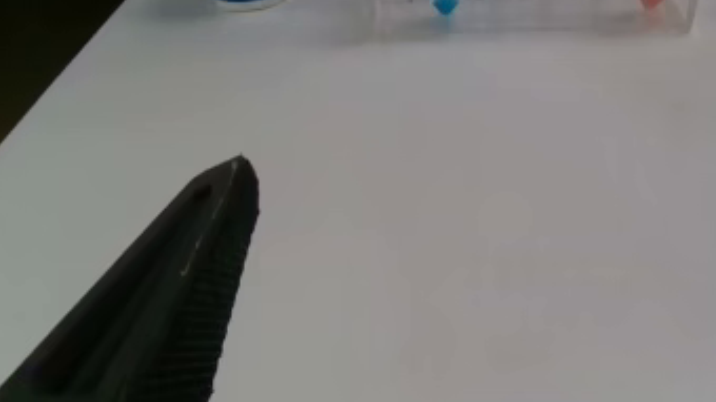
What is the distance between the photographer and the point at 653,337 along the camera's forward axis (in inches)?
10.43

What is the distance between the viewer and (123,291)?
9.0cm

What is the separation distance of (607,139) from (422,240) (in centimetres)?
13.0

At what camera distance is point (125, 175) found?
394 millimetres

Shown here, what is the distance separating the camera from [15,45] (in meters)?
2.336

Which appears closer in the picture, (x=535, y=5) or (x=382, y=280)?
(x=382, y=280)

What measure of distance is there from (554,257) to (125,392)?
258 millimetres

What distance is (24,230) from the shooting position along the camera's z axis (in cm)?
36.8

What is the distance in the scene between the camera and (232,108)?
437 millimetres

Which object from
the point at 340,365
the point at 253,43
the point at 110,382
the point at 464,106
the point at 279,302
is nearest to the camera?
the point at 110,382

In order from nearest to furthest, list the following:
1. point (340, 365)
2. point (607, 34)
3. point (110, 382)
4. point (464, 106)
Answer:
1. point (110, 382)
2. point (340, 365)
3. point (464, 106)
4. point (607, 34)

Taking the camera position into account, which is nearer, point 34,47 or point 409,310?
point 409,310

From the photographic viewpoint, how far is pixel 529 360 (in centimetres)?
26.5

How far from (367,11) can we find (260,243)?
22.1 centimetres

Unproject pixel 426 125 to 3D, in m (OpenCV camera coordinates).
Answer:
(0.041, -0.044, 0.400)

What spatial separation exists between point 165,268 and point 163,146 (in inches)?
13.10

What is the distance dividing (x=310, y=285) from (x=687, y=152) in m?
0.215

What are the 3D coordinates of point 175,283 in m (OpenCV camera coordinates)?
(-0.023, 0.011, 0.091)

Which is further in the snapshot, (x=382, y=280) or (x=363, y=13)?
(x=363, y=13)

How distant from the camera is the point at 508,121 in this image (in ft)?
1.296

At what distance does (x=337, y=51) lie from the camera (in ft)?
1.575

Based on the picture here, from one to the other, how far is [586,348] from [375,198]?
135mm

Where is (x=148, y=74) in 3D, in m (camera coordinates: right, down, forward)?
(-0.138, -0.085, 0.481)
